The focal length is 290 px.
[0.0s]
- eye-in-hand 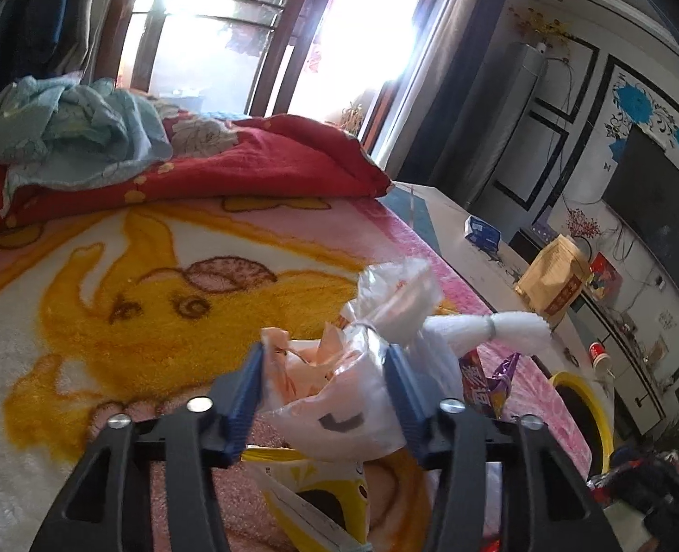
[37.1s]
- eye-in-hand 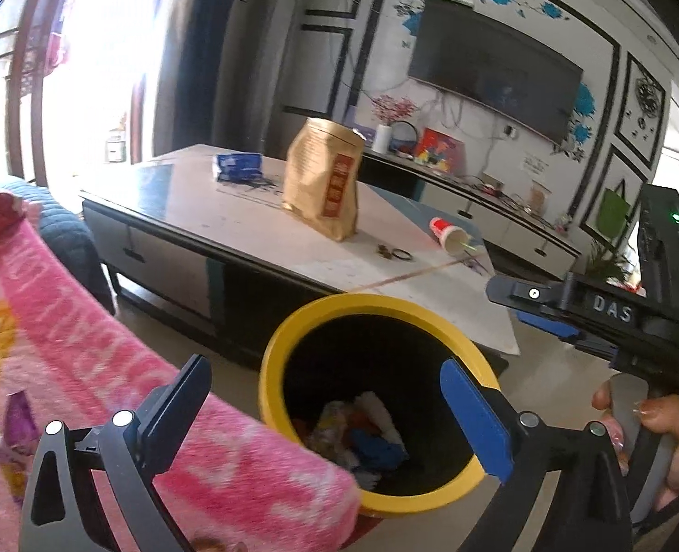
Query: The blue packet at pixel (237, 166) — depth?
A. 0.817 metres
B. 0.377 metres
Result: A
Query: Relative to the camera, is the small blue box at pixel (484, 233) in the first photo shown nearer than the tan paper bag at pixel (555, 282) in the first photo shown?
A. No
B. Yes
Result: A
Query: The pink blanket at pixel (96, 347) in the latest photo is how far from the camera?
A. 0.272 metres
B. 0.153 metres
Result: B
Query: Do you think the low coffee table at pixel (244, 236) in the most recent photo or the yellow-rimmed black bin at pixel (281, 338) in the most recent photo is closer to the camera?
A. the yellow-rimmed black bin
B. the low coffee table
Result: A
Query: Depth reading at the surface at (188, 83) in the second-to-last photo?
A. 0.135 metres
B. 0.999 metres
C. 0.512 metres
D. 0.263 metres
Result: B
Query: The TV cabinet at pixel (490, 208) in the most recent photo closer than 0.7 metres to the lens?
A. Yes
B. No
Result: B
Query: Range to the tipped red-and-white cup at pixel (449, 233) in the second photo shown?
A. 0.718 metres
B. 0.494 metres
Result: A
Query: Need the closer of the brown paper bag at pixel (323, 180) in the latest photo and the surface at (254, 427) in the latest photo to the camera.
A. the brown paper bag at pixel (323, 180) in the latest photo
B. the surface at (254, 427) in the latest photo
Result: B
